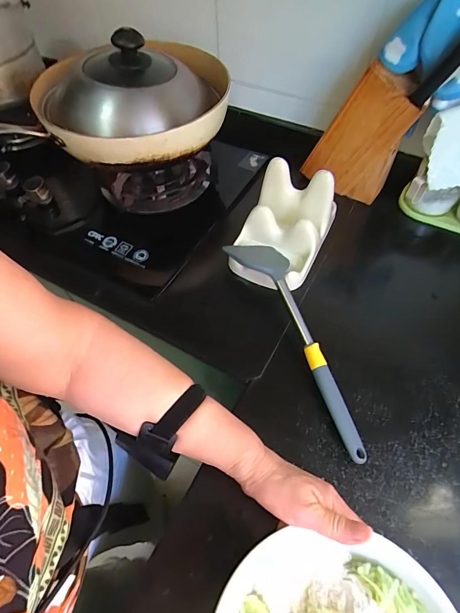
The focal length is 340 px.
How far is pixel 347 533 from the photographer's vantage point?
0.299 meters

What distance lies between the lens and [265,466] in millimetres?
328

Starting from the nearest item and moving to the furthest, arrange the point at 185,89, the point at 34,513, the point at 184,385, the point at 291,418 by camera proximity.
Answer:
1. the point at 34,513
2. the point at 184,385
3. the point at 291,418
4. the point at 185,89

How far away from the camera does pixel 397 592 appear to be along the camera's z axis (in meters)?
0.301

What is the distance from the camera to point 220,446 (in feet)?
1.081

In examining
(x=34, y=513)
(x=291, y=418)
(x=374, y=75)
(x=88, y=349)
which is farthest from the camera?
(x=374, y=75)

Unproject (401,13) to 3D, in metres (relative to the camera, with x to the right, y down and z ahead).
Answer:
(0.242, -0.413, 0.480)

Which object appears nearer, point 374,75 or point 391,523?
point 391,523

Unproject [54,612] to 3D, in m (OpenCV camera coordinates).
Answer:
(-0.138, 0.241, 0.268)

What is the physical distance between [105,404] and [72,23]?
42.37 inches

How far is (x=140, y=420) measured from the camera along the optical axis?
0.324m

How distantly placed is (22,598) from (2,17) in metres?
0.926

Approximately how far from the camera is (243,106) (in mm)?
761

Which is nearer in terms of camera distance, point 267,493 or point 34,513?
point 34,513

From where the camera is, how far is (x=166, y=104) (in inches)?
20.87

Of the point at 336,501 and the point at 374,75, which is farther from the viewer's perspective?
the point at 374,75

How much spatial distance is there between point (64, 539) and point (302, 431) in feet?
0.898

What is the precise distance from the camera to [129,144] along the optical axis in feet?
1.603

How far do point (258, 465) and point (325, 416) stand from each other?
0.147 metres

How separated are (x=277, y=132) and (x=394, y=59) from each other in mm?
287

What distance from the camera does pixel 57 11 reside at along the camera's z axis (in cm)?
89.4

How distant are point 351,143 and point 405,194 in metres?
0.130

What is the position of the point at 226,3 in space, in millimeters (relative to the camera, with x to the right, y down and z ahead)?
(-7, -541, 608)
